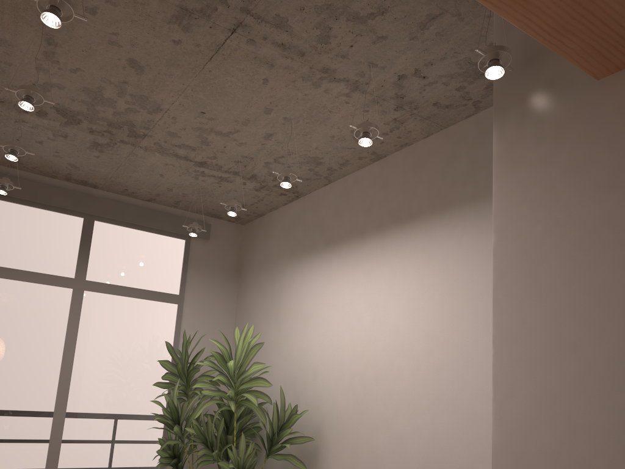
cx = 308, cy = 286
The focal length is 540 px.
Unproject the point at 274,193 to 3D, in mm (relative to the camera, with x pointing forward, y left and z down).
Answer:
(5028, 313, -873)

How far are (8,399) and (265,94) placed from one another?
135 inches

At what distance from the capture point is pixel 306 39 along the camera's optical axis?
279cm

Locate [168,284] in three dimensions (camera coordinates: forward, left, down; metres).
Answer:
(5.53, 1.44, -0.03)

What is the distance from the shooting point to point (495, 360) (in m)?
2.13

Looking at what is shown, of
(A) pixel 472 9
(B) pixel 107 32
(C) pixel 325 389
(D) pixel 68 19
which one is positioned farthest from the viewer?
(C) pixel 325 389

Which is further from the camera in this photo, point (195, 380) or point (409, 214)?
point (195, 380)

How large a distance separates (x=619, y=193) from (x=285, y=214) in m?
3.73

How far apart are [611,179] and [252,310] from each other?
4.11m

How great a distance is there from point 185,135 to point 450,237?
6.76ft

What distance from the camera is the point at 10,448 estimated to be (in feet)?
15.1

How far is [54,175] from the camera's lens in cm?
497

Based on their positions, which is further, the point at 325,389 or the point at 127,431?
the point at 127,431

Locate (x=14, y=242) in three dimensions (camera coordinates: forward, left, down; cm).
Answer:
(480, 262, -39)

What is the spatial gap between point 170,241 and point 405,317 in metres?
2.94

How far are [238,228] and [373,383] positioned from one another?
2903 mm

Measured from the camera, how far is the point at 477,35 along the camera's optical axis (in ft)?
8.75

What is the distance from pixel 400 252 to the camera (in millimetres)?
3784

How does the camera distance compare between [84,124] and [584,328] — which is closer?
[584,328]

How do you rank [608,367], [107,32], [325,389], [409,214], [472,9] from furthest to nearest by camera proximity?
[325,389] > [409,214] > [107,32] > [472,9] > [608,367]

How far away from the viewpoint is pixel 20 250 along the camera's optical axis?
15.8 ft

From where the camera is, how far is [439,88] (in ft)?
10.3

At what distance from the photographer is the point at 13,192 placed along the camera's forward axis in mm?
4806
